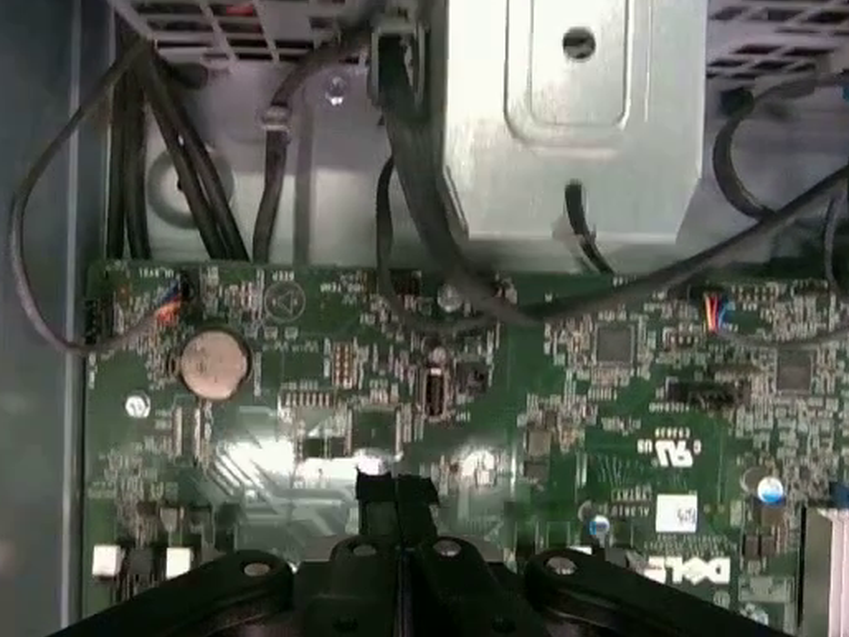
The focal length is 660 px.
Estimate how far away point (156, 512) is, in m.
0.201
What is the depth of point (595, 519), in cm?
20.4
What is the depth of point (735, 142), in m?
0.218
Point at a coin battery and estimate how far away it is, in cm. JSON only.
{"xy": [212, 363], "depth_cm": 19.5}
